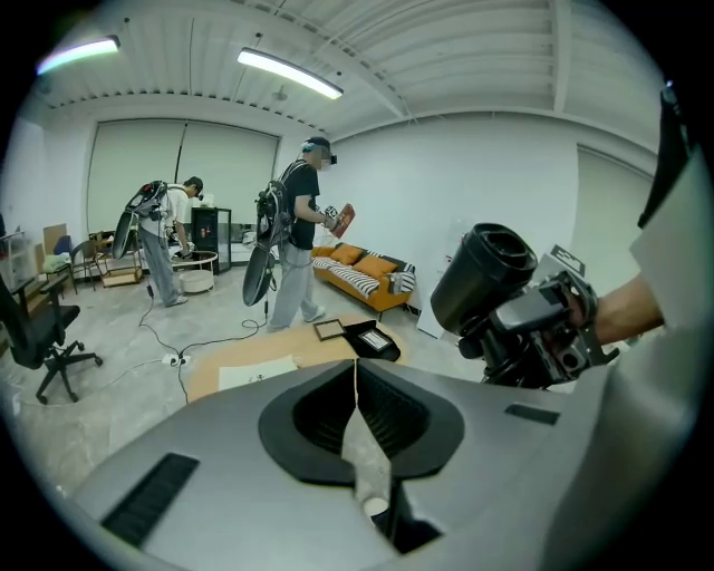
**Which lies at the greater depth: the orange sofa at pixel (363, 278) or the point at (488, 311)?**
The orange sofa at pixel (363, 278)

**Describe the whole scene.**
A wide fisheye view shows a bright room with white walls, a ribbed white ceiling and tube lights. Two people with headgear and bulky equipment on their backs stand among furniture, one of them holding a reddish item and the other leaning over a round table. A gripper fills the foreground, and another dark handheld device is held by an arm on the right.

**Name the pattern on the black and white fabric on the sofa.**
Stripes

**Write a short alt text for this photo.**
A fisheye view from a gripper shows two people wearing backpack-style gear in a bright white room.

